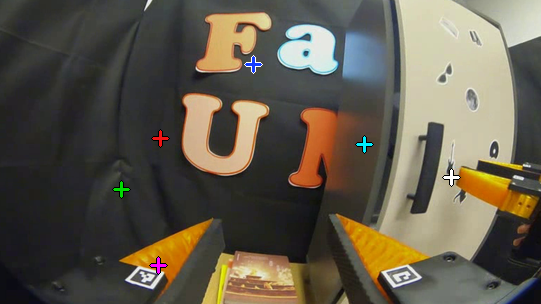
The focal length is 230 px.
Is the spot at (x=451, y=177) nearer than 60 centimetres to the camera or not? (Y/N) Y.
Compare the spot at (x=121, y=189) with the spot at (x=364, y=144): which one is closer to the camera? spot at (x=364, y=144)
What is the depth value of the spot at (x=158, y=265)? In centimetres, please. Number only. 8.9
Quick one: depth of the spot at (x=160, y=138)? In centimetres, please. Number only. 76.6
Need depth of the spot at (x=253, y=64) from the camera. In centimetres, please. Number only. 70.0
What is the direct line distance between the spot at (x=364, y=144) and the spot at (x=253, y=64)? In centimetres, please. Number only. 51.4
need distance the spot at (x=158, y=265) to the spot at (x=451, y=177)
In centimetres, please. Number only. 38.6
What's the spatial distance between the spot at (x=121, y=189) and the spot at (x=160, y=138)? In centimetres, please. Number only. 28.0
